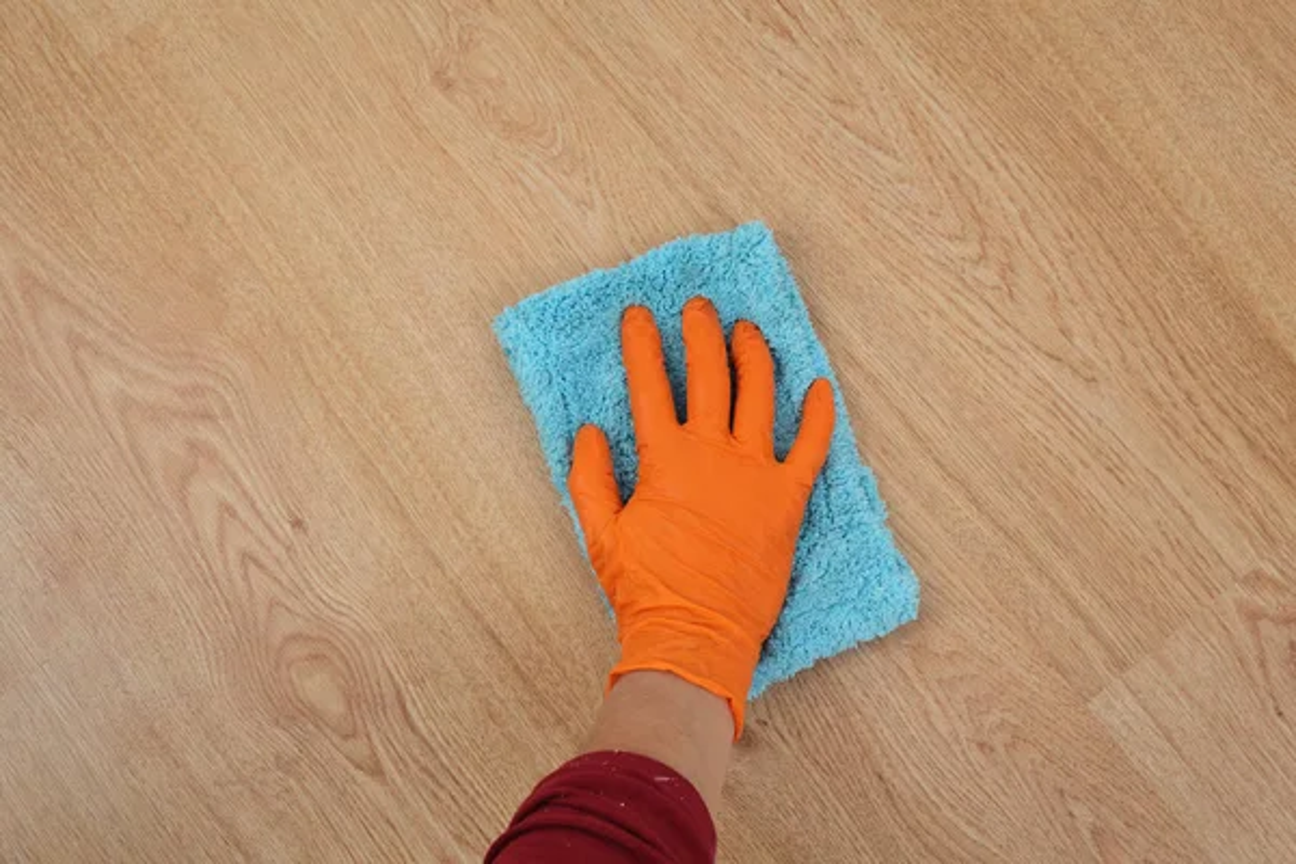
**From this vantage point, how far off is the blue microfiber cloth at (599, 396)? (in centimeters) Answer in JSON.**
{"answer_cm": 85}

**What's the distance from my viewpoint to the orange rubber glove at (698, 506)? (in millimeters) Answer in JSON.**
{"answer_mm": 808}

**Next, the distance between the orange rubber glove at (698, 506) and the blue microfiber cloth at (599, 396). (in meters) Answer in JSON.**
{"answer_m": 0.09}

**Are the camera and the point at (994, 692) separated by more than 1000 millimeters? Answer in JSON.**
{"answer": false}

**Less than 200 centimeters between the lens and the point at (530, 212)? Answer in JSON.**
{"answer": true}

